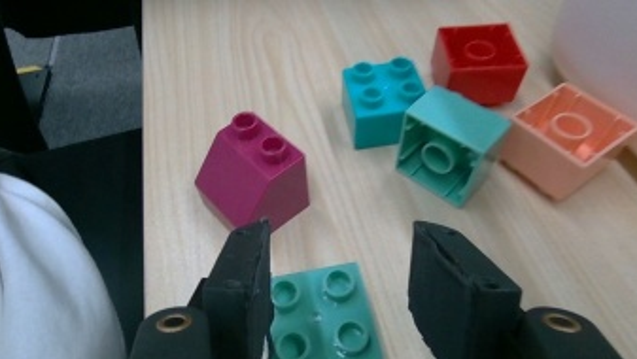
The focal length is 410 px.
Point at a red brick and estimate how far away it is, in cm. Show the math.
Position in the image: (479, 63)
Endpoints: (434, 68), (526, 63)
Apparent size = √((526 − 434)² + (68 − 63)²) = 92 px
True size ≈ 3.7 cm
Distance from the camera = focal length × true size ÷ apparent size = 410 × 3.7 ÷ 92 = 16.5 cm
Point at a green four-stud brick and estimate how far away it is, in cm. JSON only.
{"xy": [322, 327], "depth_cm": 11.6}
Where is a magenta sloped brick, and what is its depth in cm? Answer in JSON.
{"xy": [252, 172], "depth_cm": 13.9}
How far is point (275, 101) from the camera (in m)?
0.199
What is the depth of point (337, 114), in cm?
19.0
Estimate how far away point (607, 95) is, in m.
0.159
